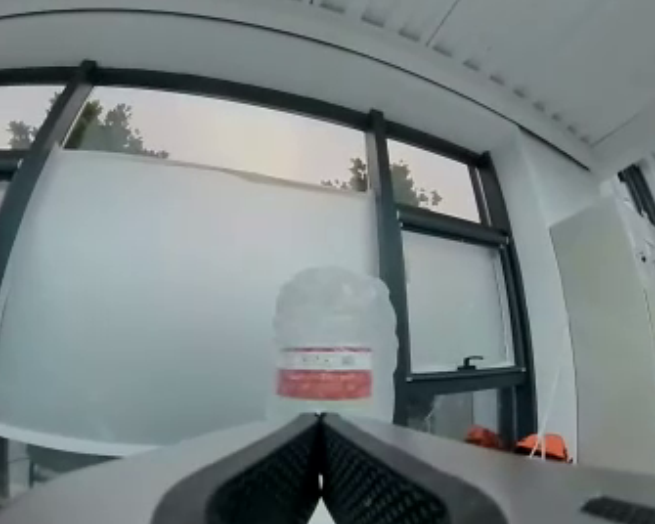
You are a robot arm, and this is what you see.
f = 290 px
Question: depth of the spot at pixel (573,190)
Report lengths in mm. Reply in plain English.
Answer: In camera coordinates, the spot at pixel (573,190) has a depth of 1842mm.

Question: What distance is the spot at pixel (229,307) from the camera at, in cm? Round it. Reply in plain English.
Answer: From the viewpoint of this photo, the spot at pixel (229,307) is 113cm away.

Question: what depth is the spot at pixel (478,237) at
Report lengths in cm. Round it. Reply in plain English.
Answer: From where the picture was taken, the spot at pixel (478,237) is about 161cm away.

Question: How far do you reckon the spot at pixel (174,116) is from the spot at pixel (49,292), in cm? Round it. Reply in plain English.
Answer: The Euclidean distance from the spot at pixel (174,116) to the spot at pixel (49,292) measures 106cm.

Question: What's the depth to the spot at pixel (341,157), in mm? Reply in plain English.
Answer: The distance between the lens and the spot at pixel (341,157) is 1608mm.

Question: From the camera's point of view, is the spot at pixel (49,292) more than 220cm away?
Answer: Nope.

